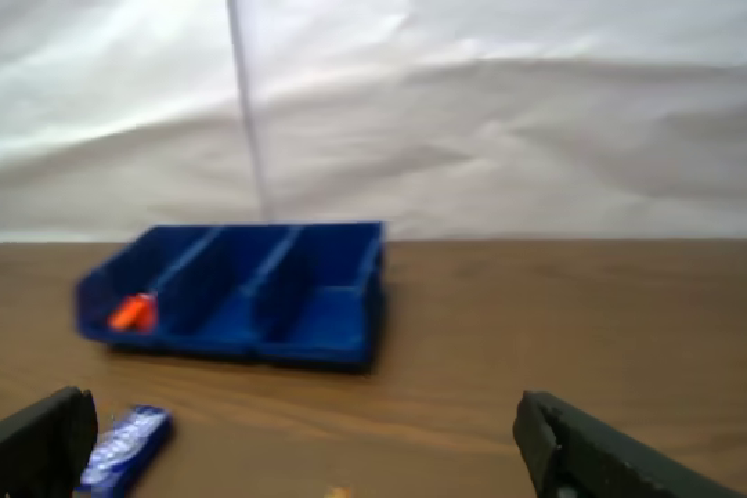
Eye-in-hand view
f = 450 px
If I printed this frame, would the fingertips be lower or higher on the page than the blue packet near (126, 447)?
Higher

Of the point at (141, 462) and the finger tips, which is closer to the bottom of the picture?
The point at (141, 462)

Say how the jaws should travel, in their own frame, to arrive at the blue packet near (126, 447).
0.134 metres to the left; 0.200 metres down; 0.142 metres forward

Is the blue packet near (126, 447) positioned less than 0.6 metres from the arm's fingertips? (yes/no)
Yes

